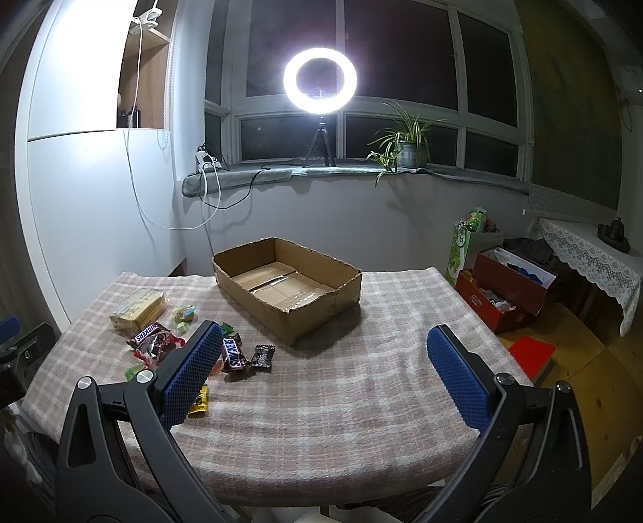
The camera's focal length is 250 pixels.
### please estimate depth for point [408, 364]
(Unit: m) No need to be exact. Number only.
0.29

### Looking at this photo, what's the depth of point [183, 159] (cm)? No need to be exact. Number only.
83

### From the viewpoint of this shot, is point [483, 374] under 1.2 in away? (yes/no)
No

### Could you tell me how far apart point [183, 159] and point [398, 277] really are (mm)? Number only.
896

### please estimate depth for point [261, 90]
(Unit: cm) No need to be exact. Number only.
129

